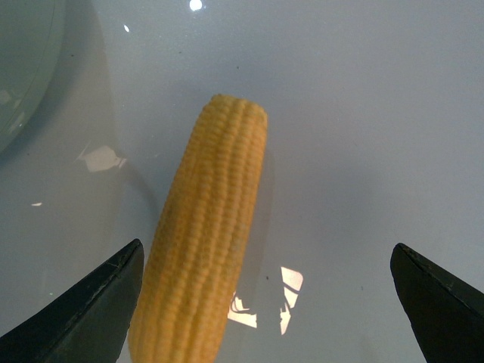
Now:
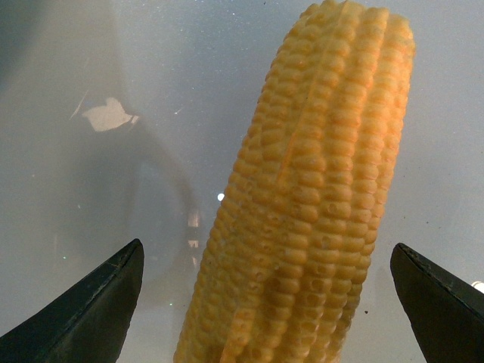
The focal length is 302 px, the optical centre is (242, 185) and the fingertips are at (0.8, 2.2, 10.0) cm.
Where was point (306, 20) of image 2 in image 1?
[209, 103]
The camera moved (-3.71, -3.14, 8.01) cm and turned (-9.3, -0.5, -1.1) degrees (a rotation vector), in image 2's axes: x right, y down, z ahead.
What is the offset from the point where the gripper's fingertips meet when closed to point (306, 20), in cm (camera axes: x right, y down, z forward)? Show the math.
Same point in image 1: (209, 103)
Lens distortion: small
With the camera's turn undone = (209, 103) rotated by (9.3, 0.5, 1.1) degrees = (212, 47)
Parallax in x = 212 - 306 = -94 px
Pixels from centre = 212 - 242 = -30 px
Depth = (focal length × move right - pixels from centre × move ahead) / parallax = (302 × (-3.71) - (-30) × 8.01) / (-94) = (-1120.42 - (-240.3)) / (-94) = -880.12 / (-94) = 9.4 cm
Right of the camera = (x - centre x) × depth / focal length = (306 - 242) × 9.4 / 302 = 2.0 cm
Down from the camera = (y - centre y) × depth / focal length = (20 - 185) × 9.4 / 302 = -5.1 cm
Offset = (right, down, depth) - fingertips = (2.0, -5.1, 9.4) - (0.8, 2.2, 10.0) = (1.2, -7.3, -0.6) cm
Is that point where the fingertips would close? no
